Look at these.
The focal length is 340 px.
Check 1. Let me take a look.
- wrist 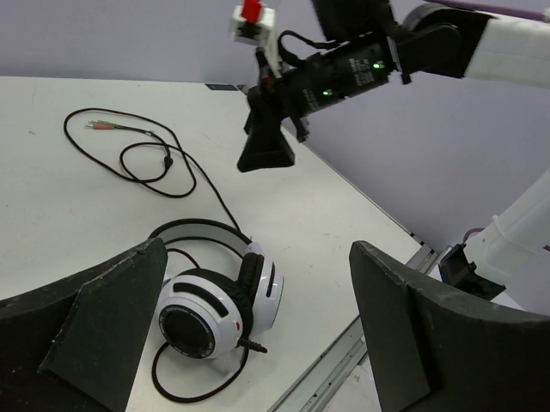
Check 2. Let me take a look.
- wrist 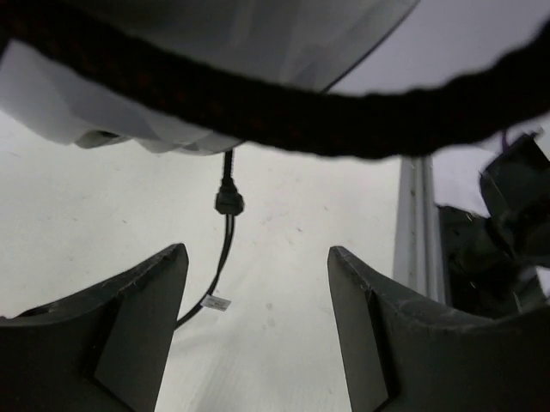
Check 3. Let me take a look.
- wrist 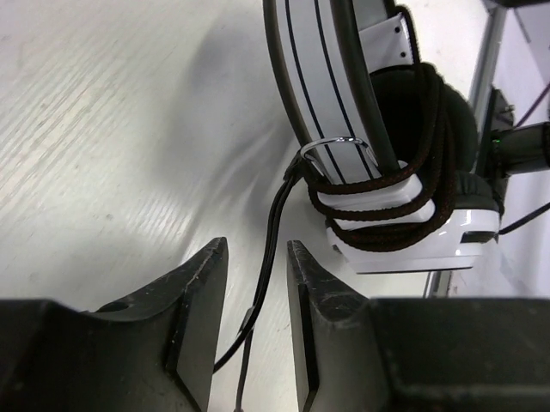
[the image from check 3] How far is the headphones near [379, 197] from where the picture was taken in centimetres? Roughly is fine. Maybe 15 cm.
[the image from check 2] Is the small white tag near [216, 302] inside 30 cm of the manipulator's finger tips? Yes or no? Yes
